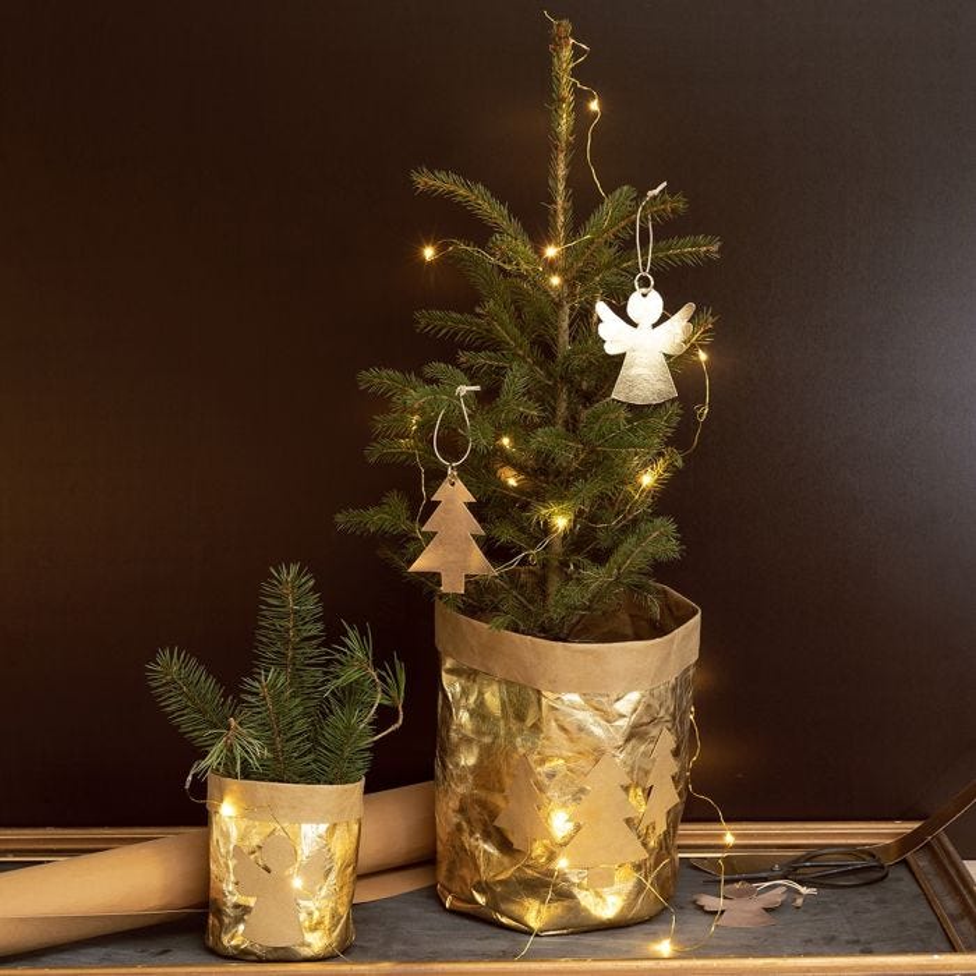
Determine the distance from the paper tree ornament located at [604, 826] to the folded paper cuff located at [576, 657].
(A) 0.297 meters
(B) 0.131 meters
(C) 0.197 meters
B

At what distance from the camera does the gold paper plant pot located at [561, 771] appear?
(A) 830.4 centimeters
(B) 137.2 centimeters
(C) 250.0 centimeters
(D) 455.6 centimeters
B

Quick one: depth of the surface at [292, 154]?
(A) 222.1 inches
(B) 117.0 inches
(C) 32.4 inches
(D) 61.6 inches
D

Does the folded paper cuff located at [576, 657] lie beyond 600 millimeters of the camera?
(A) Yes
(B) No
A

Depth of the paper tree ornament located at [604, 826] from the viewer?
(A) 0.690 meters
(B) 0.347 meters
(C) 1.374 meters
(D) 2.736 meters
C

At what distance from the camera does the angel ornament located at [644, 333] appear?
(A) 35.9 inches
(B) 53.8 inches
B

